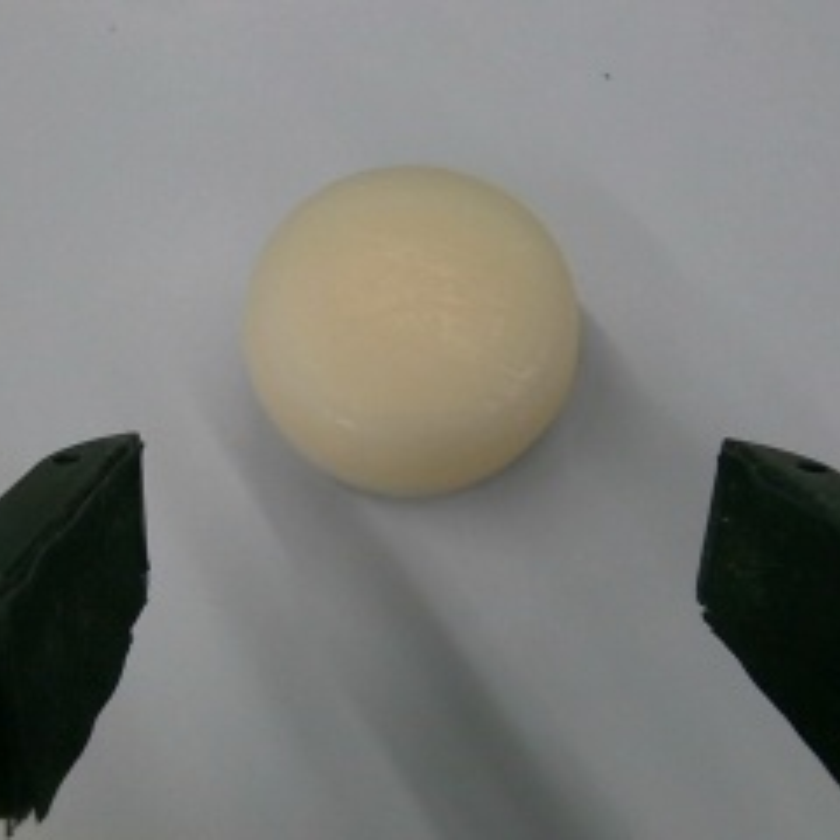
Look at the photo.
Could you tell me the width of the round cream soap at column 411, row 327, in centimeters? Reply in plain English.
The real width of the round cream soap at column 411, row 327 is roughly 6.9 centimeters.
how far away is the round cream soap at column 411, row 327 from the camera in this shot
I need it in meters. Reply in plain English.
Looking through the camera, the round cream soap at column 411, row 327 is about 0.143 meters away.
